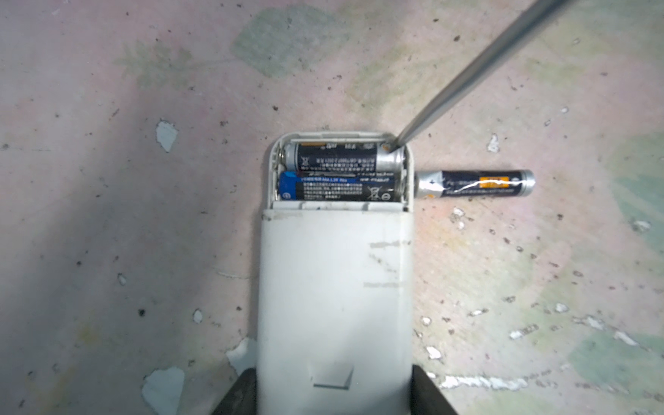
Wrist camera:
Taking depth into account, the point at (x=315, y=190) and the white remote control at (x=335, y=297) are 4 cm apart.
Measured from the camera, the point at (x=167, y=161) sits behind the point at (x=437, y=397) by 4 cm.
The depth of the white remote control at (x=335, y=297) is 8 cm.
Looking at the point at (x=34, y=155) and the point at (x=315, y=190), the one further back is the point at (x=34, y=155).
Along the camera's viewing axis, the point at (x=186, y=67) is 12 cm out.
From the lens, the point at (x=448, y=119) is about 11 cm away.
